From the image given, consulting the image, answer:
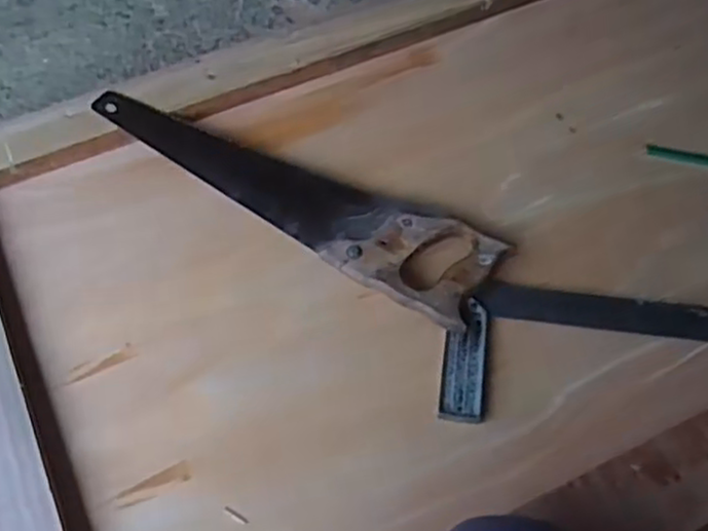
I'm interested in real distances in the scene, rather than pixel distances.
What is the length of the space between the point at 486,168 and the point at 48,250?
0.513 m

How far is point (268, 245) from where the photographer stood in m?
0.765

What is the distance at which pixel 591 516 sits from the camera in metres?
0.622

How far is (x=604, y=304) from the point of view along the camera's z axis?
0.758 meters

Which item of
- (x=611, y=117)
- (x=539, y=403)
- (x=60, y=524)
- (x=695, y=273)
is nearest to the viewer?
(x=60, y=524)

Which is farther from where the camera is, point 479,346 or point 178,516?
point 479,346

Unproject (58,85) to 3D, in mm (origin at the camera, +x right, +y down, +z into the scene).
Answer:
(-430, -261, 1033)

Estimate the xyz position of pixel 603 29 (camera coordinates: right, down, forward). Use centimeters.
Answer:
(32.7, -31.2, 100.2)

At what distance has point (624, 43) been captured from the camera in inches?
39.16

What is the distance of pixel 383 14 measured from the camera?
3.263 feet

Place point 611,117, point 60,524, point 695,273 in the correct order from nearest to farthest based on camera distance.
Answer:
point 60,524, point 695,273, point 611,117

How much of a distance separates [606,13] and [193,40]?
22.93 inches

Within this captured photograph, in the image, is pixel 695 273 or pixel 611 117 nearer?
pixel 695 273

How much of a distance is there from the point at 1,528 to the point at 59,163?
0.428 m

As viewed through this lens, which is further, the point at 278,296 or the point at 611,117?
the point at 611,117

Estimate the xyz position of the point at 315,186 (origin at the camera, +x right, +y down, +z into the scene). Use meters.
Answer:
(-0.043, -0.087, 0.806)

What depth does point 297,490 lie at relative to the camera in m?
0.645

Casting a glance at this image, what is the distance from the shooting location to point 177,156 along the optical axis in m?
0.842

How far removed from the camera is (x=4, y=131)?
85.1 cm

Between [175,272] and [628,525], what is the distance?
487 mm

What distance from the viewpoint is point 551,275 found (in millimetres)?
838

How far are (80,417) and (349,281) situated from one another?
11.66 inches

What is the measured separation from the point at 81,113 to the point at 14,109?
210 millimetres
